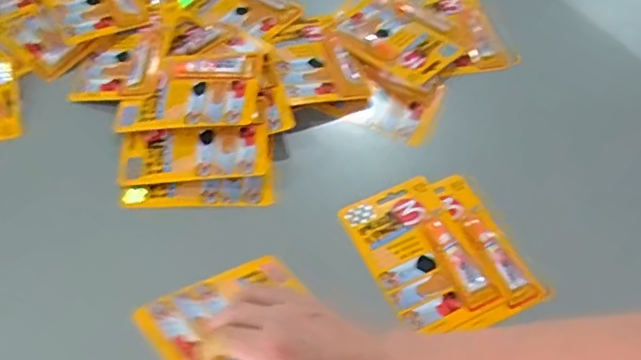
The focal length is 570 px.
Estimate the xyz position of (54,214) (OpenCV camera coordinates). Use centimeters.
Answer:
(-32.7, 4.3, 70.5)

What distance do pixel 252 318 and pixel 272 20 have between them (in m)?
0.463

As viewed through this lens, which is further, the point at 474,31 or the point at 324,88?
the point at 474,31

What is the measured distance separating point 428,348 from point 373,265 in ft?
0.655

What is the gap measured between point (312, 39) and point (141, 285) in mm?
397

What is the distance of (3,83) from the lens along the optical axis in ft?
2.224

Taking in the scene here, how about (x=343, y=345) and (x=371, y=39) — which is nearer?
(x=343, y=345)

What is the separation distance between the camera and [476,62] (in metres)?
0.750

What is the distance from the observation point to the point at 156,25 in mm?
739

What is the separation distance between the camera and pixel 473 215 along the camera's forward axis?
24.44 inches

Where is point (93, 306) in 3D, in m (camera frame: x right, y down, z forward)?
(-0.289, 0.161, 0.728)

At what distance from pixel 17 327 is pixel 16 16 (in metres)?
0.395

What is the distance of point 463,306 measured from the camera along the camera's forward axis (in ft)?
1.864

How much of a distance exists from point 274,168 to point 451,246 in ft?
0.726

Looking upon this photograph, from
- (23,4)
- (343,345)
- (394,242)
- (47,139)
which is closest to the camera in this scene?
(343,345)

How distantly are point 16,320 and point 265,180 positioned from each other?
34.9cm

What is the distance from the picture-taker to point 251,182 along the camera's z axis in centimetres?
63.5

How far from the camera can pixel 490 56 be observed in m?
0.732

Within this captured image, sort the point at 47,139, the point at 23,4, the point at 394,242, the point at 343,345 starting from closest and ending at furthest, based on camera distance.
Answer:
1. the point at 343,345
2. the point at 394,242
3. the point at 47,139
4. the point at 23,4

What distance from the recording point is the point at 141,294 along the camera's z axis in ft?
2.521

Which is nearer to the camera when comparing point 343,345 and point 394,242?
point 343,345

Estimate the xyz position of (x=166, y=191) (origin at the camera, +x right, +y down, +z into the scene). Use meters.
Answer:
(-0.168, 0.013, 0.627)

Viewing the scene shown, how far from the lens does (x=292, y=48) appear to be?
72.8cm
